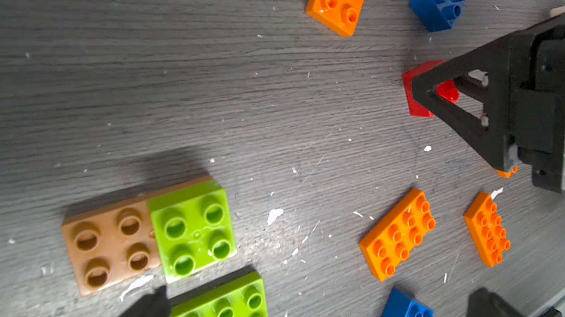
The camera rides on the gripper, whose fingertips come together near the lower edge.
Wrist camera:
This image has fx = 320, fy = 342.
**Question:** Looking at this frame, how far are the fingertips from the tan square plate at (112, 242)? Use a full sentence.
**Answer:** The gap between the jaw tips and the tan square plate at (112, 242) is about 100 millimeters.

